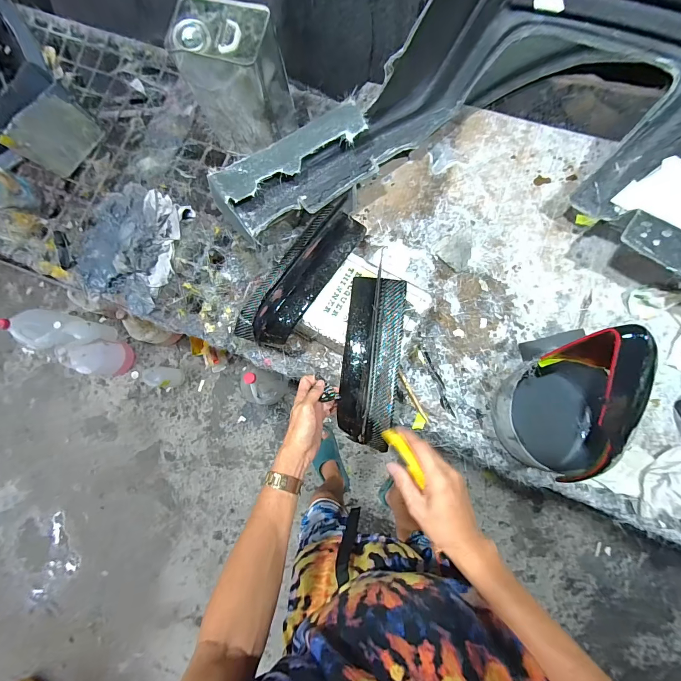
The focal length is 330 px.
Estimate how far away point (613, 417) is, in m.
0.398
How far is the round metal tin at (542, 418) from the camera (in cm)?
57.1
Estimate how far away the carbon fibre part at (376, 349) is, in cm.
54.8
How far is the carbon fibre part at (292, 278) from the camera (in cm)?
55.9
